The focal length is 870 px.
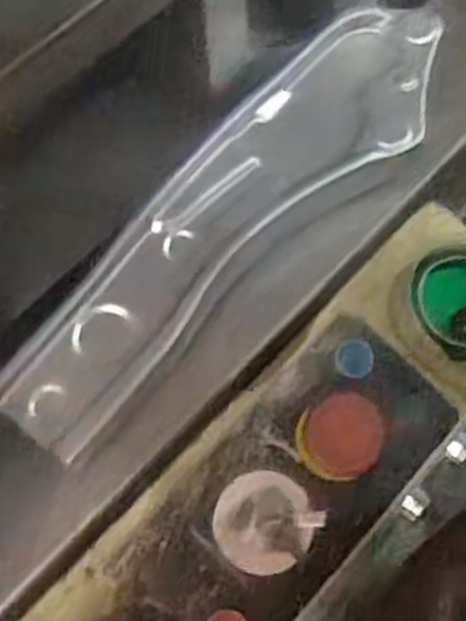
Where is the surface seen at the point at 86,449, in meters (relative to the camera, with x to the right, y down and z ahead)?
(-0.096, 0.092, 0.580)

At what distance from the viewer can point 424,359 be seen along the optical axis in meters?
0.646

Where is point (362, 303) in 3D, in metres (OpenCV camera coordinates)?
(0.098, -0.005, 0.650)

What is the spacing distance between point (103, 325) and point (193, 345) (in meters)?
0.070

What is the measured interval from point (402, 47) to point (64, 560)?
454mm

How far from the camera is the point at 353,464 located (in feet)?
1.977

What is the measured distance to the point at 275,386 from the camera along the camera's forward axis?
0.639 meters

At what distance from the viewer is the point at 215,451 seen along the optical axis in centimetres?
61.6

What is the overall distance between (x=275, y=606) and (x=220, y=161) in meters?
0.316

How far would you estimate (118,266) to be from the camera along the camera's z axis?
0.610 m

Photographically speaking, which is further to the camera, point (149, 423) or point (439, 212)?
point (439, 212)

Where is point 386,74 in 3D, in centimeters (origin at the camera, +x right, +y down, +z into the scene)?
(12.0, -18.4, 67.2)

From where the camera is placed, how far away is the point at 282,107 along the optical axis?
65.0cm

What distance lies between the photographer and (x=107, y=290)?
1.974ft

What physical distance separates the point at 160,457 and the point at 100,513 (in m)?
0.055

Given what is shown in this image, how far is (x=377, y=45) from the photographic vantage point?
0.673 meters

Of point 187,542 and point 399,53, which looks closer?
point 187,542

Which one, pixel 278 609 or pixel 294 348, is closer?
pixel 278 609

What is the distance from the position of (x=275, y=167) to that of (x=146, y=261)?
123 millimetres

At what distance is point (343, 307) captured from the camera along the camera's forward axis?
2.135ft

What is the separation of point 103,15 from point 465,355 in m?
0.350
